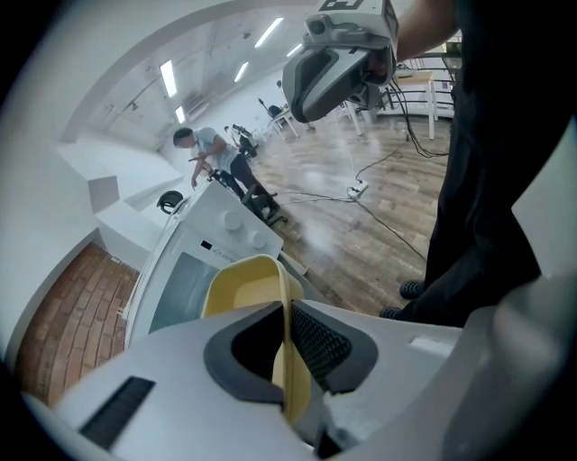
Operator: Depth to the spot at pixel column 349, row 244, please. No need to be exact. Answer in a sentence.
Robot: In camera coordinates, the spot at pixel column 349, row 244 has a depth of 1.1m.
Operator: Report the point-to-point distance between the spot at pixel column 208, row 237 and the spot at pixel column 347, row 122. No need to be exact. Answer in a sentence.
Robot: Between the spot at pixel column 208, row 237 and the spot at pixel column 347, row 122, the distance is 3.4m.
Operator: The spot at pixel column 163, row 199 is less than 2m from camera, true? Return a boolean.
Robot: True
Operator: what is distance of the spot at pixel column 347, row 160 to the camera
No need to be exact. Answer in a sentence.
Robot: From where the picture was taken, the spot at pixel column 347, row 160 is about 1.6m away.
